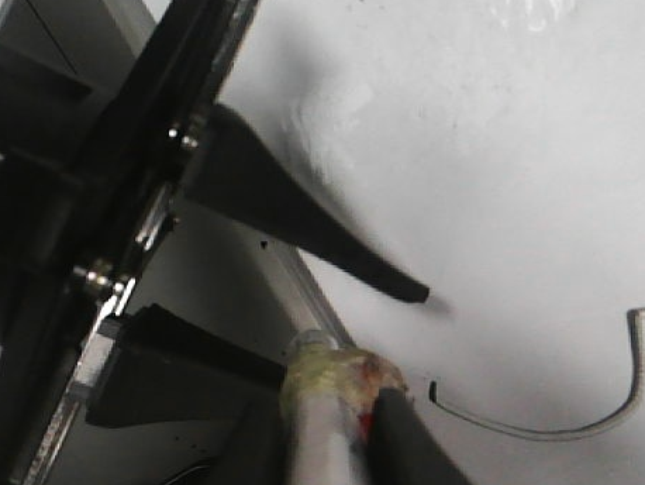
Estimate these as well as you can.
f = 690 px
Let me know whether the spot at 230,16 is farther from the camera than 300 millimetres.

No.

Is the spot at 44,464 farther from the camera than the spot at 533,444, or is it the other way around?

The spot at 533,444.

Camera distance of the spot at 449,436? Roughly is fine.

227 millimetres.

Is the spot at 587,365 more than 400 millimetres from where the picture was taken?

No.

